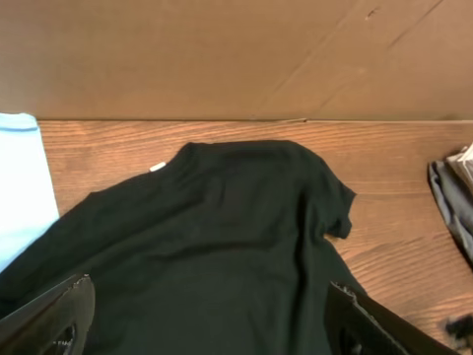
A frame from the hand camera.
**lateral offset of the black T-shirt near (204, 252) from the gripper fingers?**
left: 0.4 inches

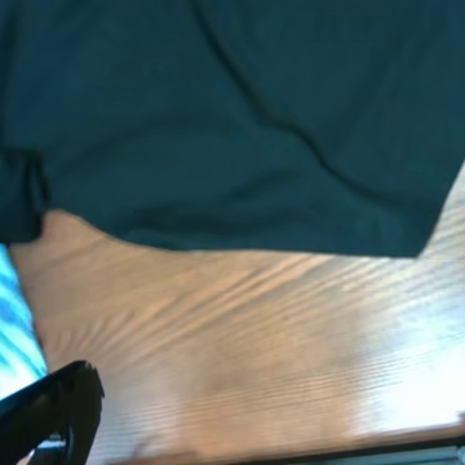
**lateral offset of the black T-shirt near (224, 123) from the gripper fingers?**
left: 2.9 inches

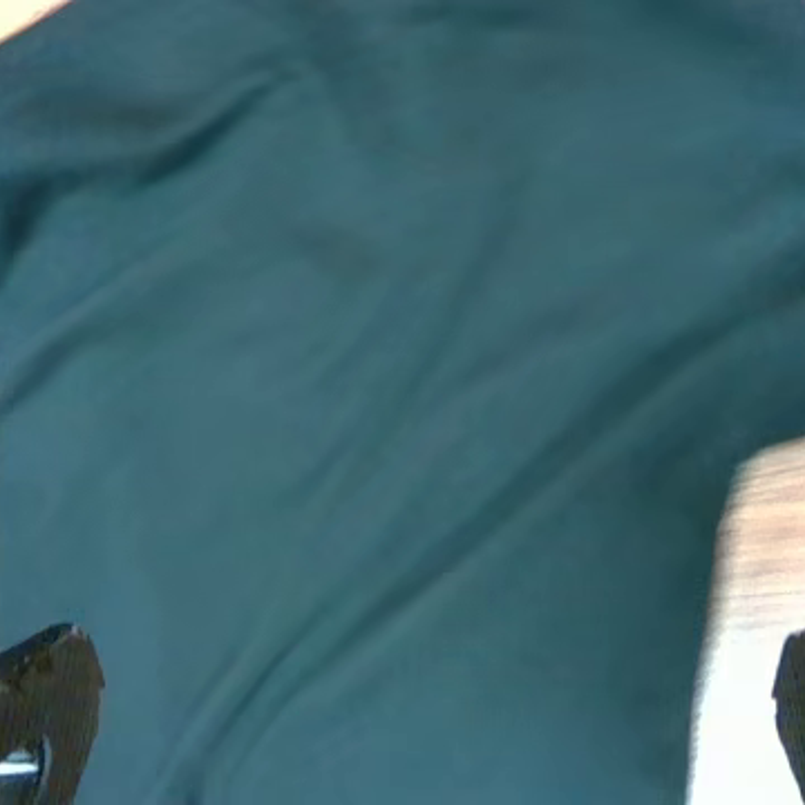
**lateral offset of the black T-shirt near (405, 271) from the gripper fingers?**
left: 0.6 inches

